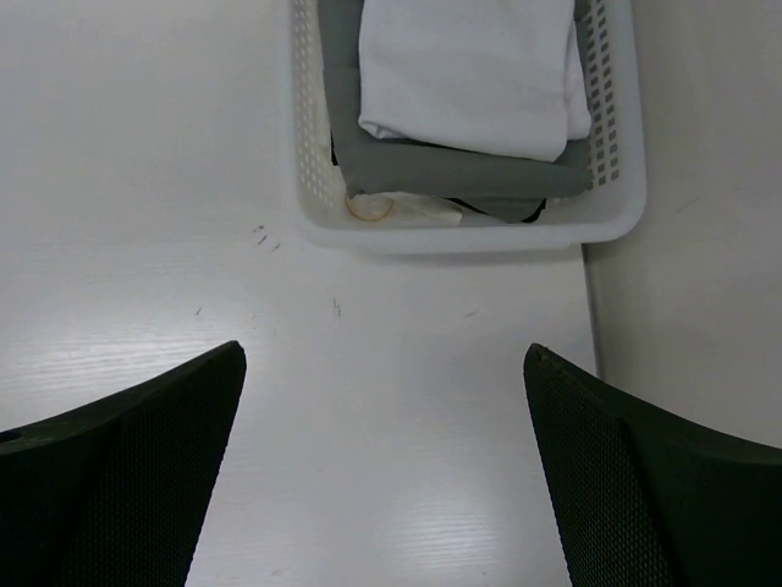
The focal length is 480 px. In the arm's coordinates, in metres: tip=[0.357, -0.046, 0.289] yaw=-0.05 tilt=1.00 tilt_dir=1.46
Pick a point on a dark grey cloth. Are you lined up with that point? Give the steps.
Dark grey cloth: pixel (506, 188)
Going straight down, the gripper lands at: (368, 351)
Error right in the image ≈ 0.097 m
Error up in the image ≈ 0.120 m
Image right, in the arm's axes = (cos(yaw), sin(yaw)) = (cos(-0.05), sin(-0.05)) = (0.999, -0.050)
Image up, in the arm's axes = (-sin(yaw), cos(yaw)) = (0.050, 0.999)
Move = error right · image right + error up · image up = 0.097 · (0.999, -0.050) + 0.120 · (0.050, 0.999) = (0.103, 0.115) m
Goal = tip + move = (0.357, -0.046) + (0.103, 0.115) = (0.460, 0.069) m
Length of the move = √(0.103² + 0.115²) = 0.154 m
Lined up (within 0.02 m)? 0.154 ≥ 0.02, so no
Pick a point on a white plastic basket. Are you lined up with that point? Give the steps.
White plastic basket: pixel (601, 214)
Going straight down, the gripper lands at: (368, 351)
Error right in the image ≈ 0.171 m
Error up in the image ≈ 0.103 m
Image right, in the arm's axes = (cos(yaw), sin(yaw)) = (cos(-0.05), sin(-0.05)) = (0.999, -0.050)
Image up, in the arm's axes = (-sin(yaw), cos(yaw)) = (0.050, 0.999)
Move = error right · image right + error up · image up = 0.171 · (0.999, -0.050) + 0.103 · (0.050, 0.999) = (0.176, 0.094) m
Goal = tip + move = (0.357, -0.046) + (0.176, 0.094) = (0.533, 0.048) m
Length of the move = √(0.176² + 0.094²) = 0.200 m
Lined up (within 0.02 m)? 0.200 ≥ 0.02, so no
